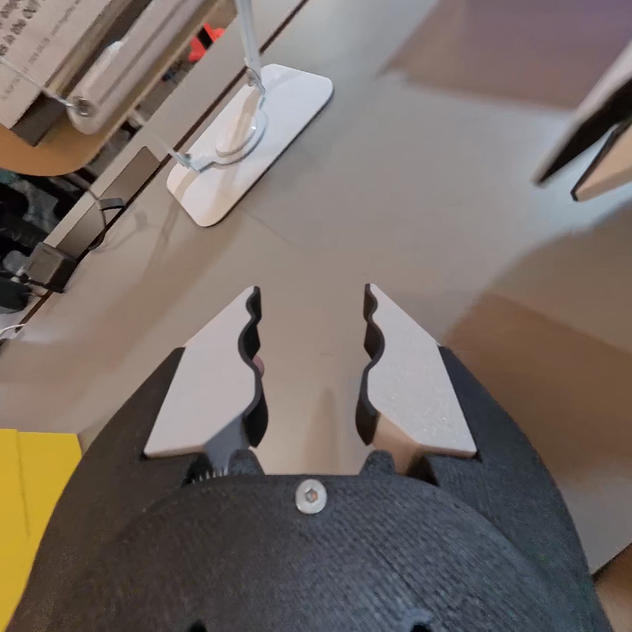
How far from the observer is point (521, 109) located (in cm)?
20.2

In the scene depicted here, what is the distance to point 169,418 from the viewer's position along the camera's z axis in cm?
6.8

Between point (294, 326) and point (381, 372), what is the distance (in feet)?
0.482

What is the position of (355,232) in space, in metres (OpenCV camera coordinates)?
(0.034, -0.073, 0.229)

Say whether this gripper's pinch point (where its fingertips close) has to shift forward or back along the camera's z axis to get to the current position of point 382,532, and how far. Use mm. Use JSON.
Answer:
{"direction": "back", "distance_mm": 107}

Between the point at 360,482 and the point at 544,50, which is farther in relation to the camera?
the point at 544,50

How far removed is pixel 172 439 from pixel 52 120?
251 millimetres

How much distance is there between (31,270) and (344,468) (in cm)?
58.9

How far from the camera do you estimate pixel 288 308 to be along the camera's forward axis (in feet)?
0.764

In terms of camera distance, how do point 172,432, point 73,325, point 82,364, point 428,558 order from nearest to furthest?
point 428,558 → point 172,432 → point 82,364 → point 73,325

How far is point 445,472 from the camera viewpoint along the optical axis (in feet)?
0.190

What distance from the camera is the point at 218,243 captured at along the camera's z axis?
30.1 cm

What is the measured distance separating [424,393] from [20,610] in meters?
0.087

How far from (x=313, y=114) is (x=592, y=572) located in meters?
0.404

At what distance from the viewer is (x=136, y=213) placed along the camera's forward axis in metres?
0.401

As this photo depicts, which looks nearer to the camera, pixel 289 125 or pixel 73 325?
pixel 289 125

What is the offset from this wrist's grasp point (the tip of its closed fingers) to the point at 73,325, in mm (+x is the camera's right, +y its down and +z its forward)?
(-343, 28, 222)

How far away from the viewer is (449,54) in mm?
247

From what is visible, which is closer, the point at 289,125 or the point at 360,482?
the point at 360,482

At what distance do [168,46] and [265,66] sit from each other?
0.254m

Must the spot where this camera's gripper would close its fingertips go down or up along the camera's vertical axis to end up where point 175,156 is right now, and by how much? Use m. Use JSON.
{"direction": "up", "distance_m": 0.177}

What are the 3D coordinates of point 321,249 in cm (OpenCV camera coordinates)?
(0.5, -6.0, 23.8)

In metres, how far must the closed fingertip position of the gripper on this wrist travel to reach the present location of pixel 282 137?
0.250

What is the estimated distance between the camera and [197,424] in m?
0.067

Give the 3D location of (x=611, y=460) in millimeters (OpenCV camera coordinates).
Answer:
(141, 69, 127)

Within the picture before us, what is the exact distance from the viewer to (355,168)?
252mm

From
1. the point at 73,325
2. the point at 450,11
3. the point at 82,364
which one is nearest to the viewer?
the point at 450,11
